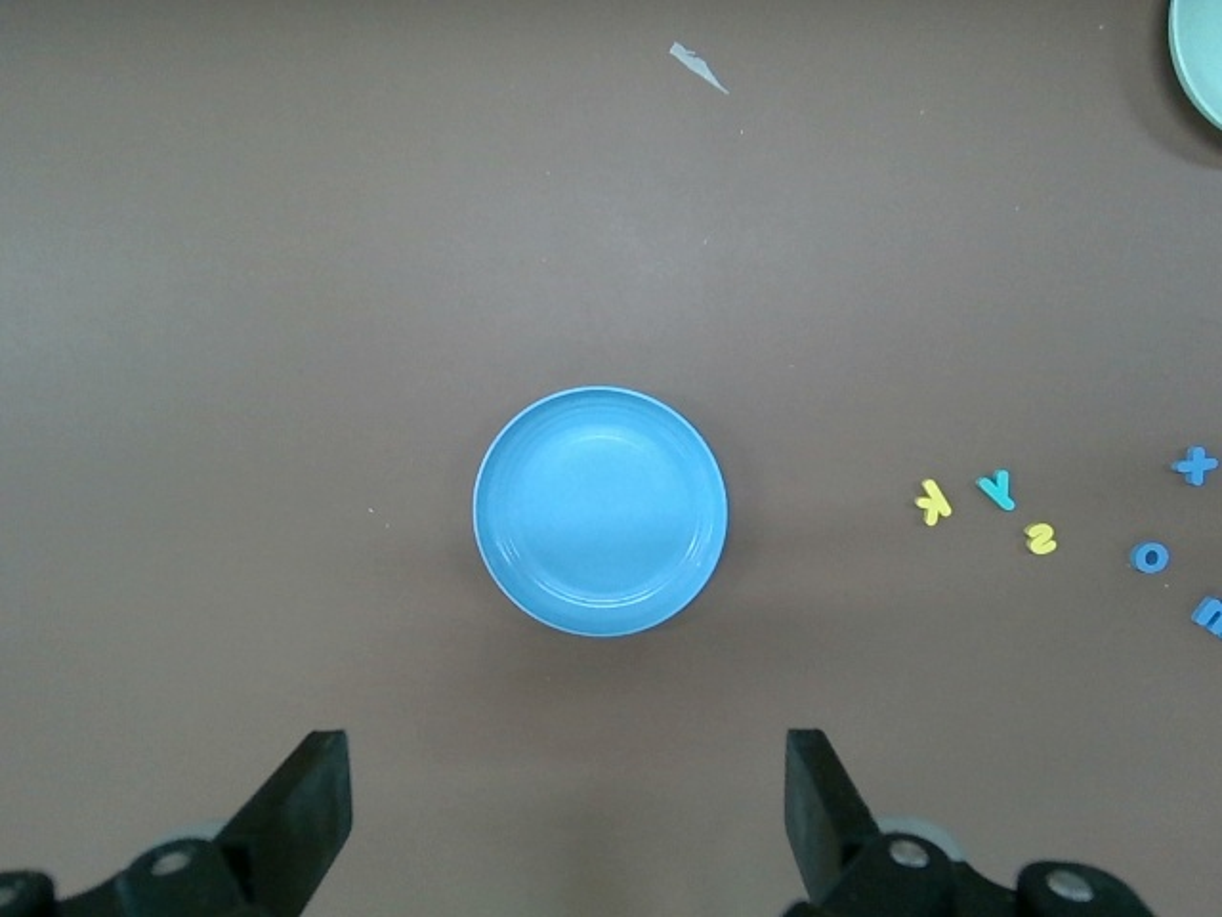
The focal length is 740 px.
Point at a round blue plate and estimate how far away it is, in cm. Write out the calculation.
Position in the image: (600, 488)
Edges: (474, 511), (726, 511)
Apparent size = 726 - 474 = 252 px
Real size ≈ 19.6 cm
Distance from the camera = focal length * real size / apparent size = 740 * 19.6 / 252 = 57.6 cm
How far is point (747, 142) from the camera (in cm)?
55.9
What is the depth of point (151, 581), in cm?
62.4
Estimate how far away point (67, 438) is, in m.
0.611
